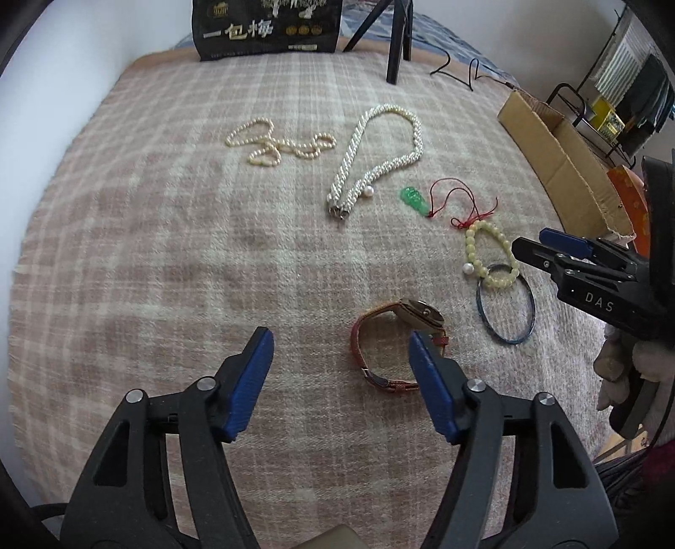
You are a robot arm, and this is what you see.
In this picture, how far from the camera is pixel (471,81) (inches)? Its depth is about 14.4 inches.
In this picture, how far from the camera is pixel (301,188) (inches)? Its depth is about 7.6 inches.
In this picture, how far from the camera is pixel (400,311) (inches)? Its depth is about 6.0 inches.
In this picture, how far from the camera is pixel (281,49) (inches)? Its depth is about 11.7 inches.
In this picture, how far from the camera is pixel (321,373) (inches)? Its depth is about 5.7 inches.
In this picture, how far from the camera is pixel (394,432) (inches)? Its depth is about 5.3 inches.
